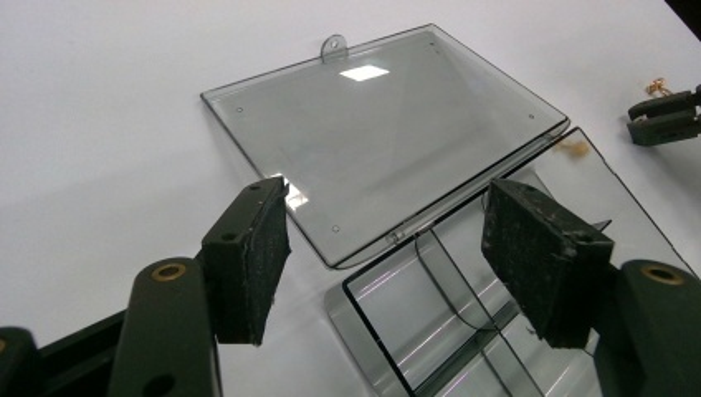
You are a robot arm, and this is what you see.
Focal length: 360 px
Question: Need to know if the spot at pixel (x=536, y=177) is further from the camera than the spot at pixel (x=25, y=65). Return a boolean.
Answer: True

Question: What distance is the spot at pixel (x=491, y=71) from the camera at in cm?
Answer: 28.1 cm

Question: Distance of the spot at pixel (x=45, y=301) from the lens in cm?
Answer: 14.6 cm

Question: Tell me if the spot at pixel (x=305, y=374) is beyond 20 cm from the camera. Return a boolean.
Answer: False

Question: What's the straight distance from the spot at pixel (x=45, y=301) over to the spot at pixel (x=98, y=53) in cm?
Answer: 12.9 cm

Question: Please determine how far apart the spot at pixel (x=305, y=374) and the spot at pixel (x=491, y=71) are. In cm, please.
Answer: 25.3 cm

